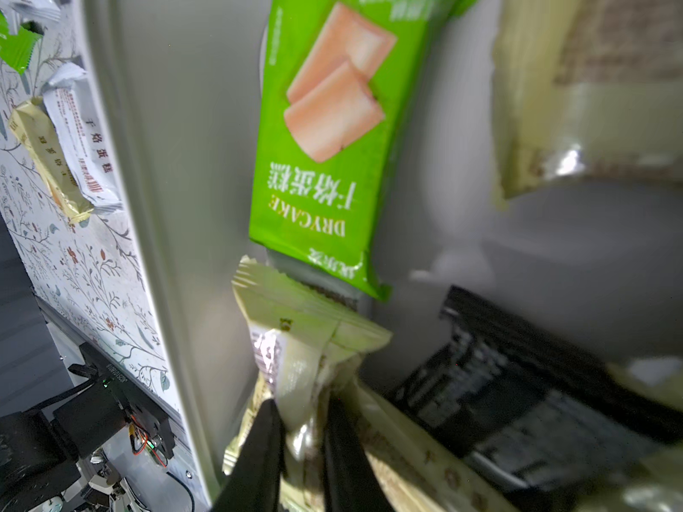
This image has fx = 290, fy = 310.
The distance between the lens and the green packet near [325, 134] is 72 millimeters.
Measured point to point, the point at [28, 281] and the green packet near [325, 134] are 648 millimeters apart.
The point at [157, 374] sits 260 millimeters from the camera.
